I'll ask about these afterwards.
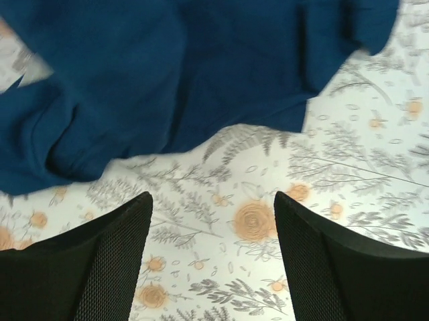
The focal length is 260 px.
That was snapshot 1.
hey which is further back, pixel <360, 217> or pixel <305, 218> Pixel <360, 217>
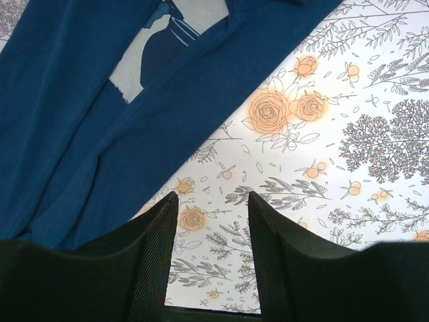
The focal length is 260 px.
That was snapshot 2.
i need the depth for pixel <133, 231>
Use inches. 3.5in
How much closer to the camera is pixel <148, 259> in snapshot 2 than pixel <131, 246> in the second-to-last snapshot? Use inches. 1.2in
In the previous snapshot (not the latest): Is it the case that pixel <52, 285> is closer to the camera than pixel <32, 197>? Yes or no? Yes
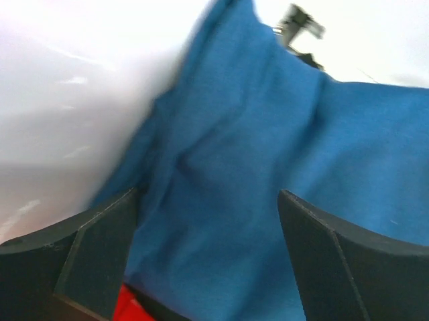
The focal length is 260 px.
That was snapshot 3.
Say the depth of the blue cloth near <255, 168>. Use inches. 6.5in
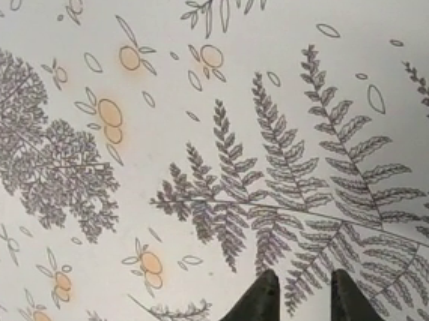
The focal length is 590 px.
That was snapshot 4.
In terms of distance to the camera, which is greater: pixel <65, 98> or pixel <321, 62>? Pixel <65, 98>
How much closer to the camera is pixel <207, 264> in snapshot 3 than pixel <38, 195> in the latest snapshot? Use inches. 3.7in
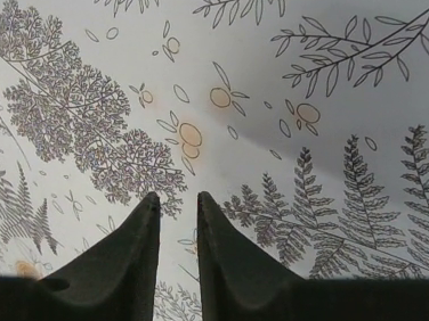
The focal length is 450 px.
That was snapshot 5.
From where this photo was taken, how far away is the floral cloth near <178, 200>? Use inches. 8.2in
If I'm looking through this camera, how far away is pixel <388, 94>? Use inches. 5.4in
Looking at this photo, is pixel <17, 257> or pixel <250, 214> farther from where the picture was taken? Pixel <17, 257>
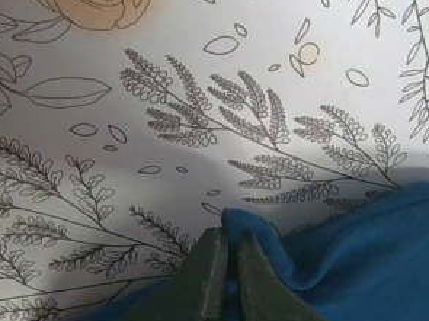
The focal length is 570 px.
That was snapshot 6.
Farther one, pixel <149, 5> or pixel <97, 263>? Pixel <97, 263>
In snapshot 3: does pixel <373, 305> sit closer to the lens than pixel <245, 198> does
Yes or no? Yes
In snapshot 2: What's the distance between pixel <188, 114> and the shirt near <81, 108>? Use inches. 4.5in
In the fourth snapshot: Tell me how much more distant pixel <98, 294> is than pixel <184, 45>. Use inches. 2.9in
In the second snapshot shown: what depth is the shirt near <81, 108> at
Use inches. 10.9in
